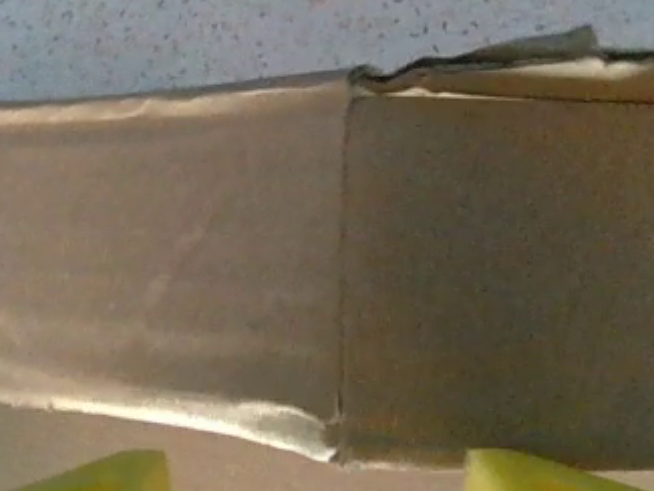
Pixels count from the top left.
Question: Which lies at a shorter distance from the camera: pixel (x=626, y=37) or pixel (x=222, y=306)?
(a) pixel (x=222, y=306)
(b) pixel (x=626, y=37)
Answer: (a)

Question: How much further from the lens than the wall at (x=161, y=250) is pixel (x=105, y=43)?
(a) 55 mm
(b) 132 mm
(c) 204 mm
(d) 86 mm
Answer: (c)

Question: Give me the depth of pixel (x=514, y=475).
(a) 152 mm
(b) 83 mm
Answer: (b)

